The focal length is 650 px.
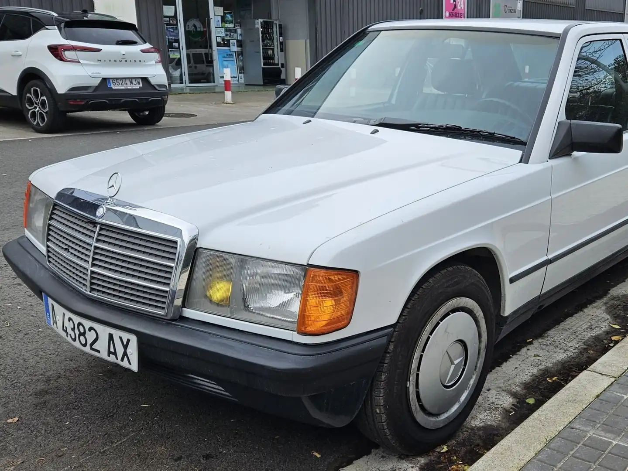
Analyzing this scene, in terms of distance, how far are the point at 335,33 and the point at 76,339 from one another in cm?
1955

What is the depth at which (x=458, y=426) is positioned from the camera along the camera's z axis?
267cm

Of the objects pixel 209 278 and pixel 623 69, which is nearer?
pixel 209 278

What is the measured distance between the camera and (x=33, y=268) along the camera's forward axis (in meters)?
2.79

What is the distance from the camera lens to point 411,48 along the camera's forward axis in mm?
3609

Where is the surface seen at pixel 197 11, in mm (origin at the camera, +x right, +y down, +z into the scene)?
(-3282, -6347, 18375)

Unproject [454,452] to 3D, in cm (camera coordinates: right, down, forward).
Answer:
(57, 87, 262)

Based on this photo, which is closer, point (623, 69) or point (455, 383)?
point (455, 383)

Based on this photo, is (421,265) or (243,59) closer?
(421,265)

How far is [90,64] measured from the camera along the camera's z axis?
954 cm

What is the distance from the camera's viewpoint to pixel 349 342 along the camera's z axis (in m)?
2.11

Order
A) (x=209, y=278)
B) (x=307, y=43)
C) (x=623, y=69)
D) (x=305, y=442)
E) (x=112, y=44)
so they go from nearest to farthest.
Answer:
(x=209, y=278) → (x=305, y=442) → (x=623, y=69) → (x=112, y=44) → (x=307, y=43)

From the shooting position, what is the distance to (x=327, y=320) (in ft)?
6.81

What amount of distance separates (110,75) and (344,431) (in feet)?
27.2

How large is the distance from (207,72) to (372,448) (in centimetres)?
1782

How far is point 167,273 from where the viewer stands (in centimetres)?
222

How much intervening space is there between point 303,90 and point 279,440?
7.06 ft

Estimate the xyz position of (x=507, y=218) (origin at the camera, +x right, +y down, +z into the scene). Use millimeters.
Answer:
(787, -68, 2646)

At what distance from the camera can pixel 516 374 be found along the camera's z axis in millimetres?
3264

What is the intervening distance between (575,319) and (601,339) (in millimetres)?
285

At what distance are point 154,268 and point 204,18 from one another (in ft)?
58.5

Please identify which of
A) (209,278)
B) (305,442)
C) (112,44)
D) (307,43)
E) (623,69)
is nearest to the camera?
(209,278)

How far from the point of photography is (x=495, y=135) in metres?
3.04
